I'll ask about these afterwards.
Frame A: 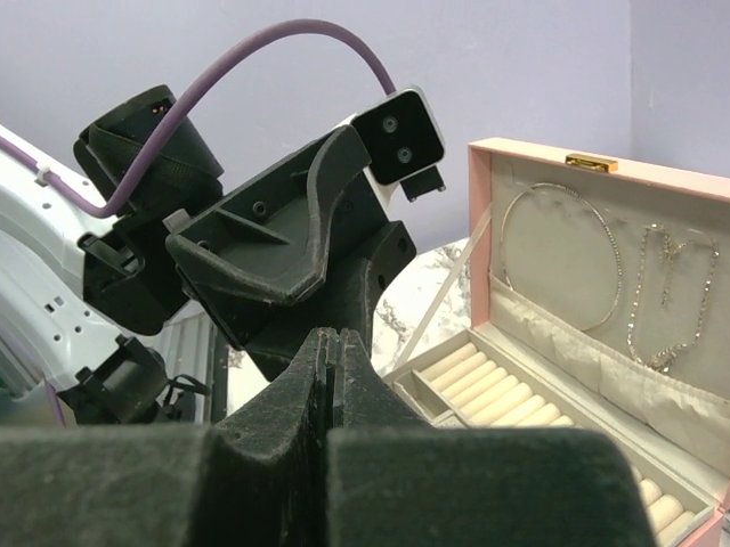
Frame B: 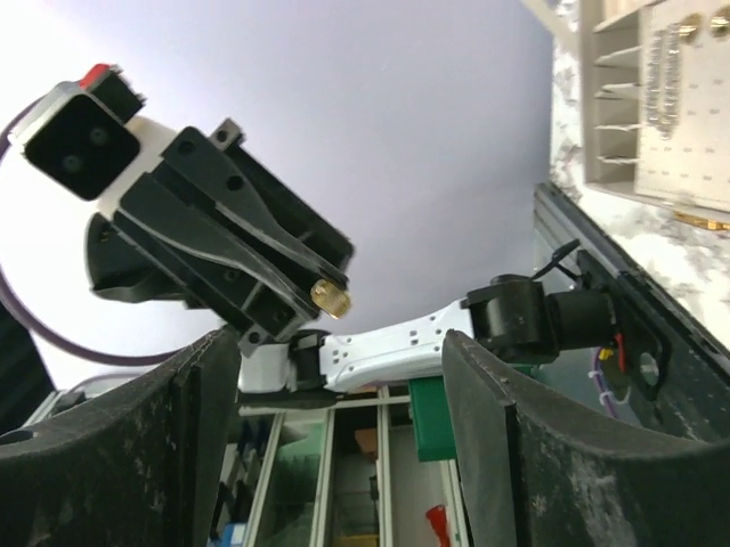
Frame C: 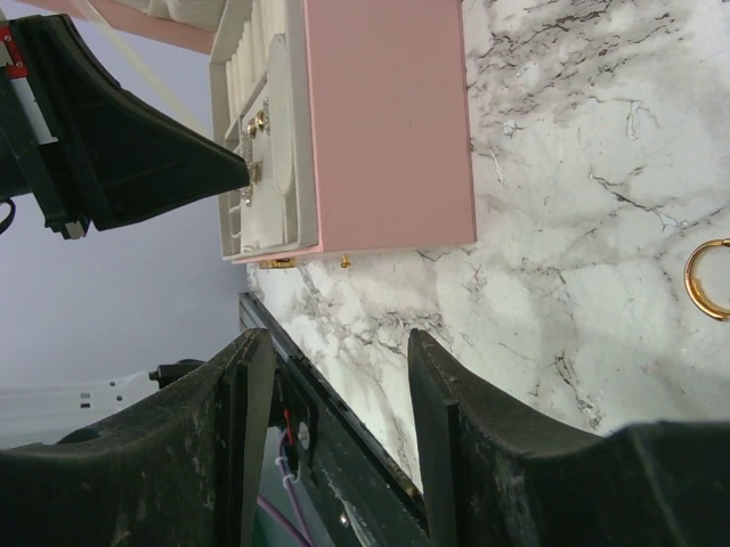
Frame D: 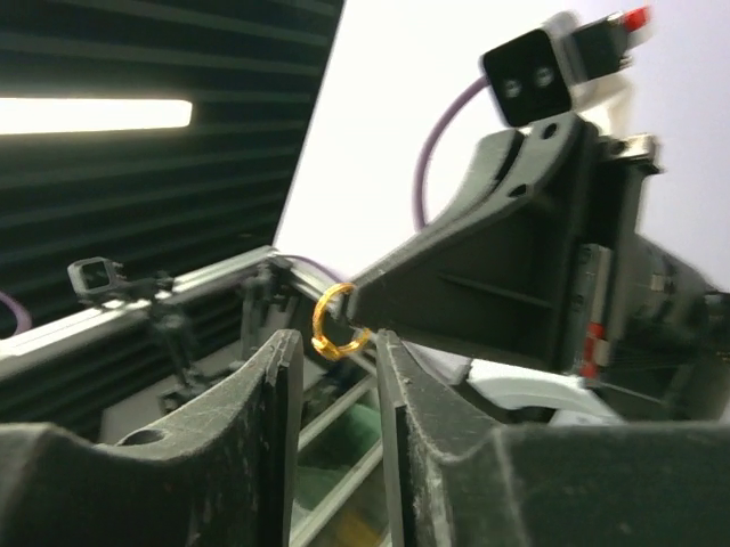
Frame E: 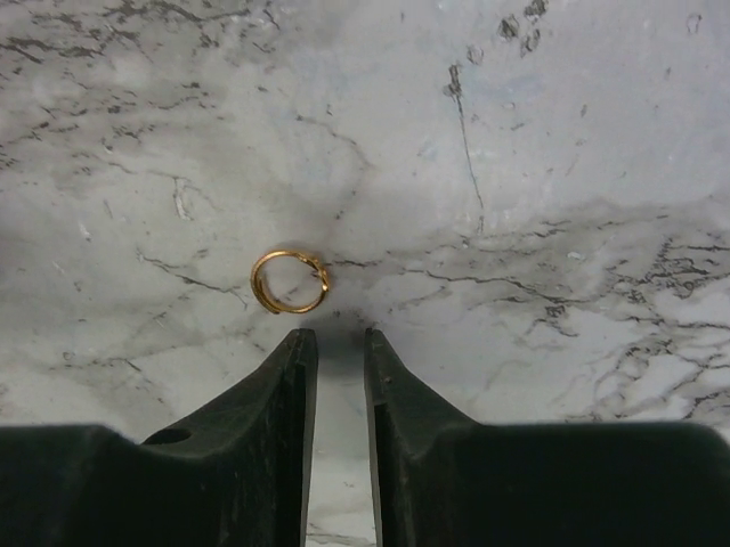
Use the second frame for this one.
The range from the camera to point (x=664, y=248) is 16.3 inches.
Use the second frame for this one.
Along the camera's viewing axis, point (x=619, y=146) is 12.8 inches out.
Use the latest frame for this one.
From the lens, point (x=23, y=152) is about 5.0 inches away.
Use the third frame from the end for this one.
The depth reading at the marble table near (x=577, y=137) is 7.0 inches.
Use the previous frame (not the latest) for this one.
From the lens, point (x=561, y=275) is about 7.3 inches away.
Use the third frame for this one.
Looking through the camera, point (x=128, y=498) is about 2.2 inches away.
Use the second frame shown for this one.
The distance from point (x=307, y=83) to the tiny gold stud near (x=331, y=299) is 23.3 inches.
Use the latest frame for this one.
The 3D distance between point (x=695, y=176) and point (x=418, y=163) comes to 2.9 inches.
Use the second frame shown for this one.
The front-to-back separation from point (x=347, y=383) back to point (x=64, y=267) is 10.6 inches.
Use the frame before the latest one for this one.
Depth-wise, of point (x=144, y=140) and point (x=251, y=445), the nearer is point (x=251, y=445).
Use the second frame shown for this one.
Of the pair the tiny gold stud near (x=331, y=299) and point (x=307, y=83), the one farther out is point (x=307, y=83).
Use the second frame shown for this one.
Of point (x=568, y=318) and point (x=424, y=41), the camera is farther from point (x=424, y=41).
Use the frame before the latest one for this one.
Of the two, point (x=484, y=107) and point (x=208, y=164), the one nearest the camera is point (x=484, y=107).
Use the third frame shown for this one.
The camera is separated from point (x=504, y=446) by 2.4 inches.
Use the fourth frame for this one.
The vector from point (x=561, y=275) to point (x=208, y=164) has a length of 98.0 inches.
